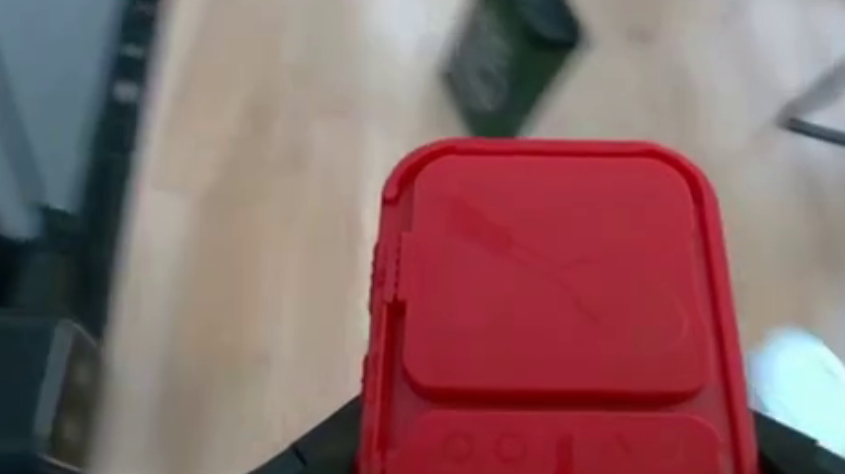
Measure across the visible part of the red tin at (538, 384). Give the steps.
Real span ≈ 4.8 cm
Opposite edges: (364, 384), (744, 384)
Span in pixels = 744 − 364 = 380 px
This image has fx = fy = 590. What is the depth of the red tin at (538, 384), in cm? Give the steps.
Depth = focal length × real span / span in pixels = 590 × 4.8 / 380 = 7.5 cm
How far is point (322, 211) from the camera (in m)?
0.28
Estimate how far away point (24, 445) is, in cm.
17.0
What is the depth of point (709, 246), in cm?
8.1
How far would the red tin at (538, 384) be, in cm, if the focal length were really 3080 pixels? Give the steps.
Depth = focal length × real span / span in pixels = 3080 × 4.8 / 380 = 38.9 cm
